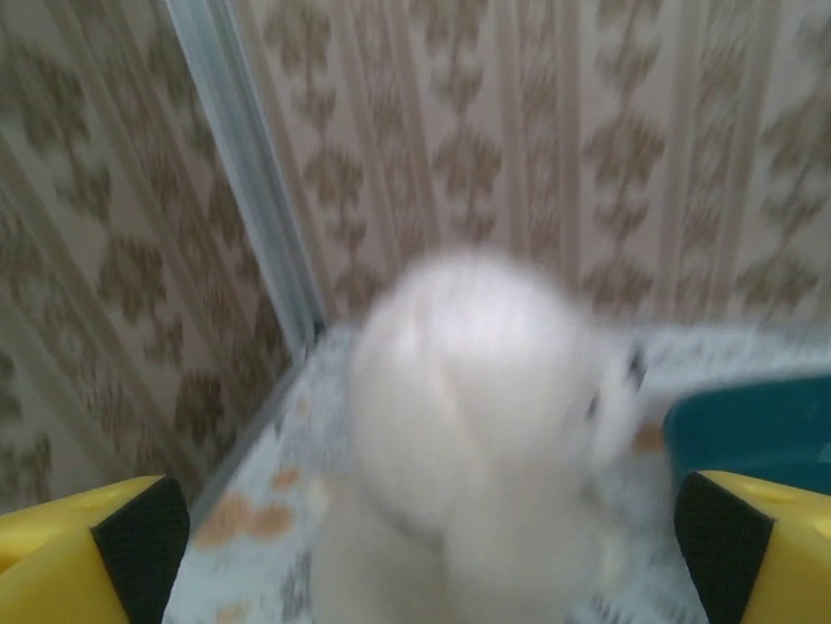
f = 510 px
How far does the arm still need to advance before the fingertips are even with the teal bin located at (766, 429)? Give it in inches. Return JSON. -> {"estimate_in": 7.6}
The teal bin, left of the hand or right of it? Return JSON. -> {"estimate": "right"}
